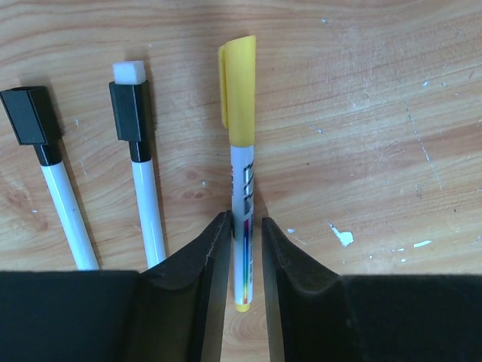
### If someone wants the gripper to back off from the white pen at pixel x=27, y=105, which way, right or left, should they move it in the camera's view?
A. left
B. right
B. right

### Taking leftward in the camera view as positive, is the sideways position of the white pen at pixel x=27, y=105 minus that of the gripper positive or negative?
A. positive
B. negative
A. positive

